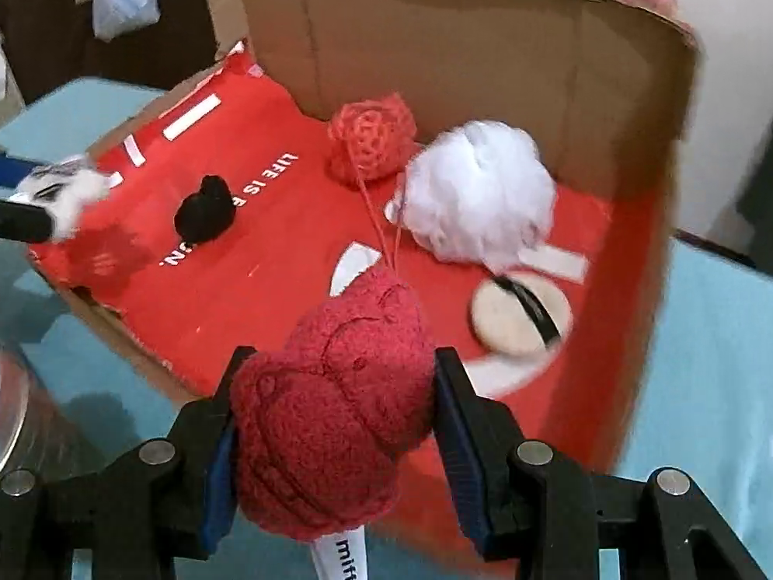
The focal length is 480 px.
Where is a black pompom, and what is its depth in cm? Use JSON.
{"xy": [207, 207], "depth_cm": 30.4}
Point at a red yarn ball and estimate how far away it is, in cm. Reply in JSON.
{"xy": [374, 134], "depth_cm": 30.2}
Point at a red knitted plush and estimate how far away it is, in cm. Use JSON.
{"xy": [339, 411], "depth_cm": 8.9}
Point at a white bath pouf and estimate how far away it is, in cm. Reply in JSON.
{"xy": [482, 192], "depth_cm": 24.1}
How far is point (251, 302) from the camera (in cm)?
27.3
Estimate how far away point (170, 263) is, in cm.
30.8
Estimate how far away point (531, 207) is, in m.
0.245
